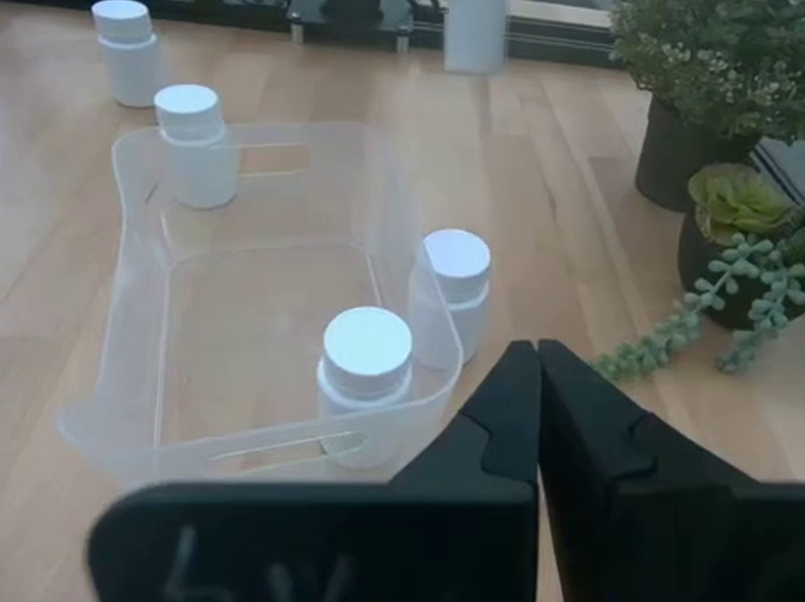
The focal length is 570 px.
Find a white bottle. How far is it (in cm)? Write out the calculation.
Location: (127, 39)
Opposite edges: (105, 58), (158, 45)
Size in pixels = sqrt((158 - 105)^2 + (58 - 45)^2) = 55 px
Physical size ≈ 3.9 cm
Depth = focal length * physical size / size in pixels = 570 * 3.9 / 55 = 40.4 cm
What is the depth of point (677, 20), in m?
0.35
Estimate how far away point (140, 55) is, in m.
0.43
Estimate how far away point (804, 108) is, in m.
0.34
